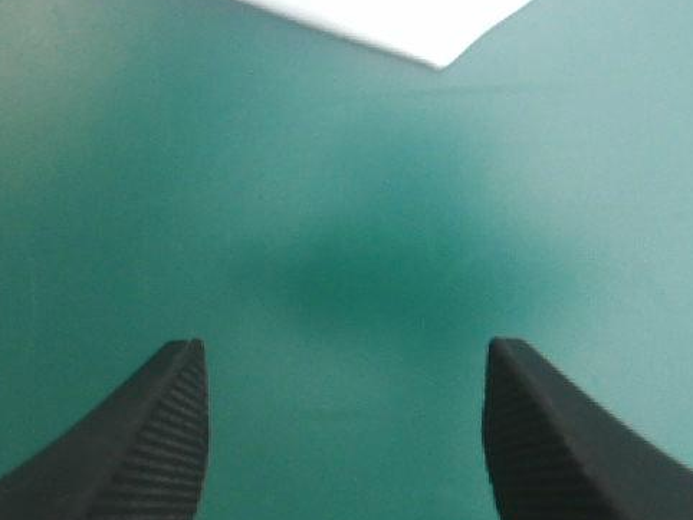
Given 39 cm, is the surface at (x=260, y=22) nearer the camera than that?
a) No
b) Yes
b) Yes
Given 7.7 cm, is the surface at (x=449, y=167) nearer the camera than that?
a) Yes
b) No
b) No
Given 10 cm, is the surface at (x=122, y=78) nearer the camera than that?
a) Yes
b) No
b) No
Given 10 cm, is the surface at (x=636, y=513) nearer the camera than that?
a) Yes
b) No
a) Yes
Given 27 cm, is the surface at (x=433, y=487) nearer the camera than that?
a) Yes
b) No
a) Yes
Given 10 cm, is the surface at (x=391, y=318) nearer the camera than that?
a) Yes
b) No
b) No
